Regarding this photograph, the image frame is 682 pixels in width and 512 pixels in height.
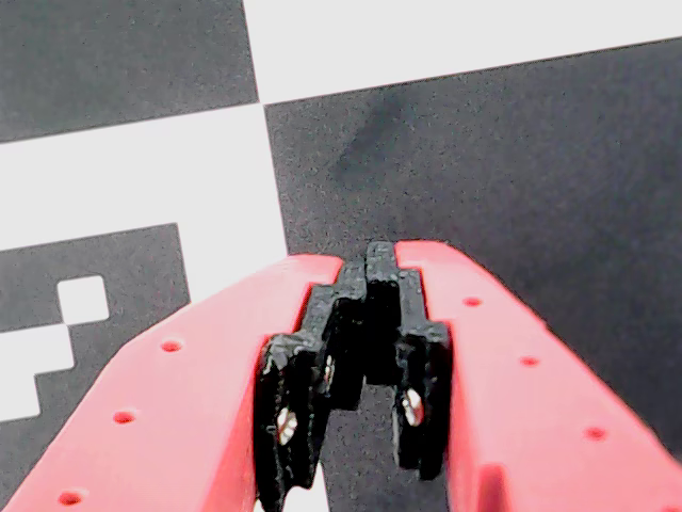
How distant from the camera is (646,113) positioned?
0.089 metres

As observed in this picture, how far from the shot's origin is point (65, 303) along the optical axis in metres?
0.089

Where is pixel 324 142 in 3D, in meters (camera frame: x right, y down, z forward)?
(-0.005, -0.014, 0.088)

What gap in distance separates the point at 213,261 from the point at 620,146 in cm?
5.4

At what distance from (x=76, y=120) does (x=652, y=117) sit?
0.075 m

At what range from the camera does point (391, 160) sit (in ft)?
0.292

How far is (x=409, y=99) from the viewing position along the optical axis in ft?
0.288

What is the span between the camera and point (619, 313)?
0.090 meters

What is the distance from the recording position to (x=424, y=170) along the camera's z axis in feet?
0.292

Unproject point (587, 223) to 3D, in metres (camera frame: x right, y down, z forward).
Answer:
(0.029, -0.004, 0.089)

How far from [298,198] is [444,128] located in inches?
0.81

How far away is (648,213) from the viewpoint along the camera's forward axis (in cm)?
8.9

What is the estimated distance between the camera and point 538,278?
0.090 metres

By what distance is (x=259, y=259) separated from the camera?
0.088m

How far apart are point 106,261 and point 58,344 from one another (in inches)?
0.50

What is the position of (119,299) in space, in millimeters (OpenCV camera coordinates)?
(-32, 6, 88)
